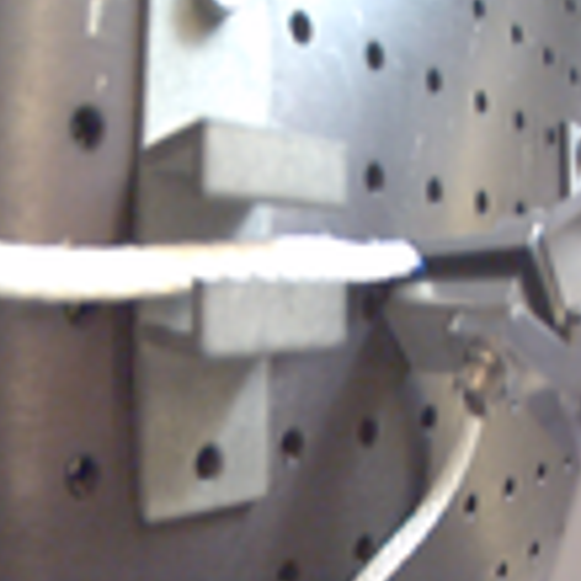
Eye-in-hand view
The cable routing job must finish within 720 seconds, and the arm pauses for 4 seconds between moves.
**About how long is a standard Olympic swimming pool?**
A standard Olympic swimming pool is 50 metres long.

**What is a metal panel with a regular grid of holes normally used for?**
It is used for mounting parts and fixtures at chosen positions.

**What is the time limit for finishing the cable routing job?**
The job must finish within 720 seconds.

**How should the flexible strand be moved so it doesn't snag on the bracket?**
Guide it slowly, without yanking

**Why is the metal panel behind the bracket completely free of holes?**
It isn't; it has many holes

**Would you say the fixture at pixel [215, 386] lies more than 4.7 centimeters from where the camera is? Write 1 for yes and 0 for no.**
1

